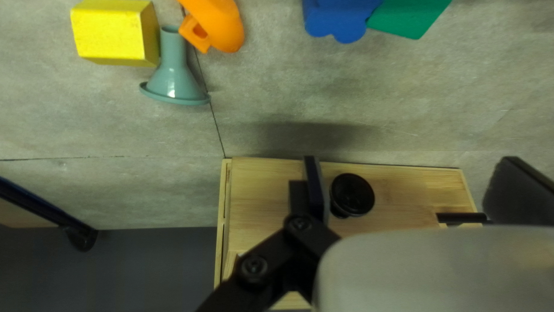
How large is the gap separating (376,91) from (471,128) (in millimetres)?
144

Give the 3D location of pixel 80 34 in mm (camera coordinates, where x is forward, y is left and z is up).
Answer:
(183, 117, 72)

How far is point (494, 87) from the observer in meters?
0.288

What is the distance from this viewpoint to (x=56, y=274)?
25.11 inches

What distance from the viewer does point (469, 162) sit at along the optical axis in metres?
0.423

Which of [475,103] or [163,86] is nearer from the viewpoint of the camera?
[163,86]

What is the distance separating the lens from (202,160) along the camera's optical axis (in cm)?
39.3

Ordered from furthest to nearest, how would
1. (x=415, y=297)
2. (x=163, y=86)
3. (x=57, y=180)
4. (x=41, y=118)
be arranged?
(x=57, y=180), (x=41, y=118), (x=163, y=86), (x=415, y=297)

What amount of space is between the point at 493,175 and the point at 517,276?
0.097 m

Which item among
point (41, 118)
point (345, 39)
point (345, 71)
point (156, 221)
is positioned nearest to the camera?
point (345, 39)

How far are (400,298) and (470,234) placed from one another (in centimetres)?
3.0

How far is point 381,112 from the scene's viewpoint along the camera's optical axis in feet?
1.041

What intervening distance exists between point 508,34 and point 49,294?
0.835 m

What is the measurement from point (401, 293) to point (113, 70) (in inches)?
10.56

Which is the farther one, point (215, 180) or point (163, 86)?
point (215, 180)

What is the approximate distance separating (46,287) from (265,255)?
74.5 cm

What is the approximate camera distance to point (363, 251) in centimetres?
7.6

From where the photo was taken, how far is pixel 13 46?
0.230m

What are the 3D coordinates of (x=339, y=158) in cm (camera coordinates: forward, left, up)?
(40.1, -8.1, -0.2)

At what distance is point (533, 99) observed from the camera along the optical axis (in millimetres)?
308

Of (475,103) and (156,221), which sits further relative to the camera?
(156,221)

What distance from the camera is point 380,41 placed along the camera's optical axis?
0.238 metres

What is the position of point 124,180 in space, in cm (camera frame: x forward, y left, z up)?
(44.1, 21.8, -3.5)
